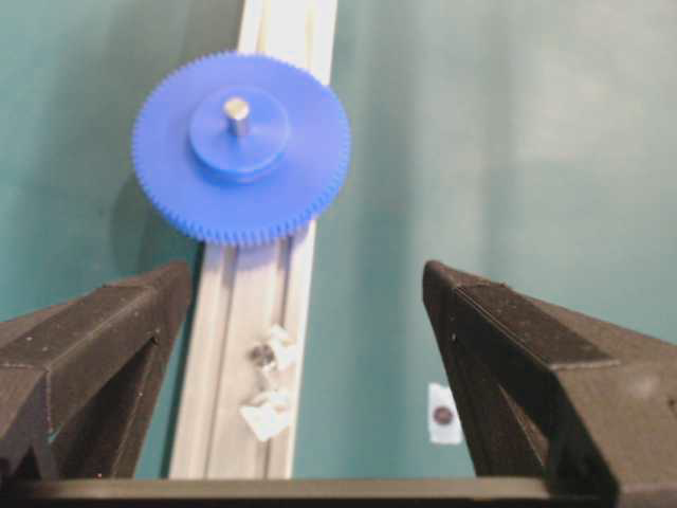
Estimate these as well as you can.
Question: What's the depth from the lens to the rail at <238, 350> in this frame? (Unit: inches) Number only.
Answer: 13.9

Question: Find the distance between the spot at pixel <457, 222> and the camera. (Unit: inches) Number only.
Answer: 16.6

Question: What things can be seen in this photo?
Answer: A gear on a shaft, a metal rail, small white pieces, gripper fingers

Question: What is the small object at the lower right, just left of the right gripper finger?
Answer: It is a small white rectangular piece with a dark round spot on it.

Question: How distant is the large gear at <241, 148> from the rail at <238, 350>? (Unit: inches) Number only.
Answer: 4.1

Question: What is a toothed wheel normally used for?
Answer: Passing rotation between machine parts

